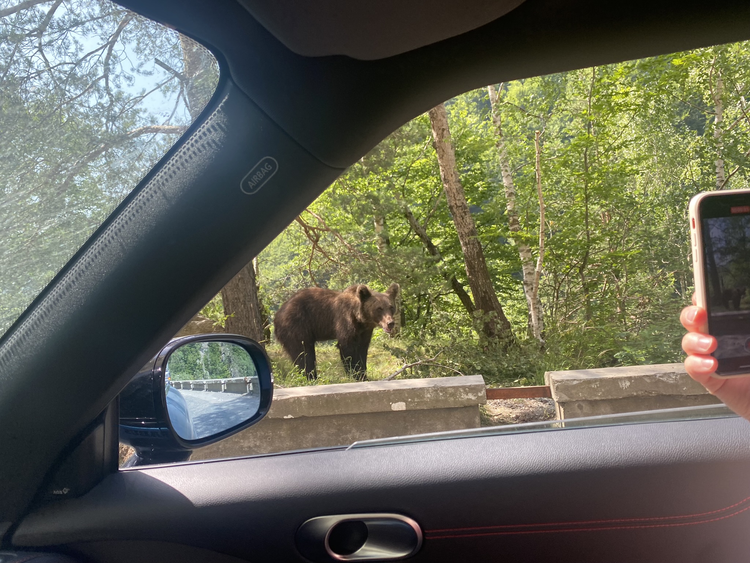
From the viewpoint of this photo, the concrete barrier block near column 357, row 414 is 4.8 m away.
